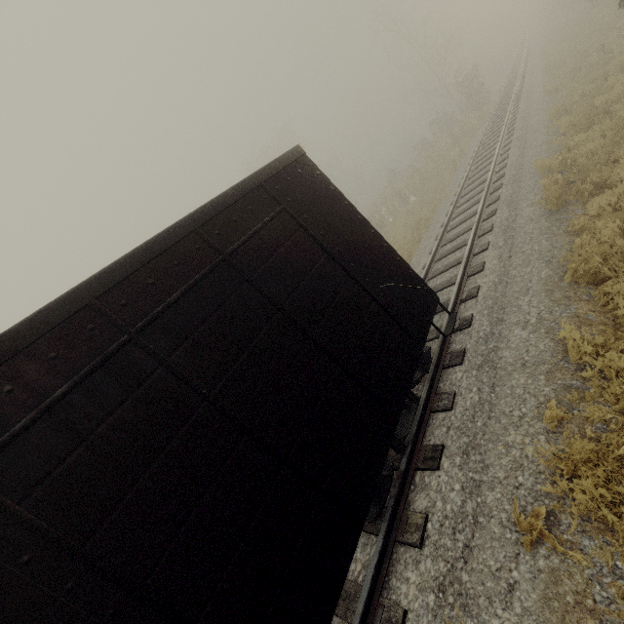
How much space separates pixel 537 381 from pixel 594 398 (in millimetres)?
648

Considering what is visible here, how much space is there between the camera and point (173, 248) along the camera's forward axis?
3334mm

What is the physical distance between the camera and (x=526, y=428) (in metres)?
4.18

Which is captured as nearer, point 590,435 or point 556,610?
point 556,610

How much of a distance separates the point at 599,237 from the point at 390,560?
6.85 m

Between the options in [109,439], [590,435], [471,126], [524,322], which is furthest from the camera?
[471,126]

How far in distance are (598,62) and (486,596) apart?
20.8m

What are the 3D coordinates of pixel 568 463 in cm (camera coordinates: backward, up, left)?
(-327, -159, -269)

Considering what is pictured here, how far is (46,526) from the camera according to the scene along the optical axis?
6.89 feet

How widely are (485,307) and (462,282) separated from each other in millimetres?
1463

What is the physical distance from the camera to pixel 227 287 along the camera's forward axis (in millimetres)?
3516

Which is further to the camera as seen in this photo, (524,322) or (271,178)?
(524,322)

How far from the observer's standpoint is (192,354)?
3043 mm

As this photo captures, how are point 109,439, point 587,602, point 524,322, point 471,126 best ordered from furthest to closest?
point 471,126 → point 524,322 → point 587,602 → point 109,439

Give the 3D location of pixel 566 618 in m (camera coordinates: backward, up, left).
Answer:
(-2.74, -2.70, -2.24)

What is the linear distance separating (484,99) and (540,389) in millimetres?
34138

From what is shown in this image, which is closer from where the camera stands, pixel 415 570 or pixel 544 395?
pixel 415 570

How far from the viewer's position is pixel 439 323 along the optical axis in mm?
7523

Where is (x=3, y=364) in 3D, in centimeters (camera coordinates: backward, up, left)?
(-229, -38, 227)

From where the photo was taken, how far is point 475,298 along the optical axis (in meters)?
7.09

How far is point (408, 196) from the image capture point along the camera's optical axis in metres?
25.8

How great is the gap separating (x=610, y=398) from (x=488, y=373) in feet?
5.21

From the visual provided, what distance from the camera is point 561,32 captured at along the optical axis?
90.6 ft
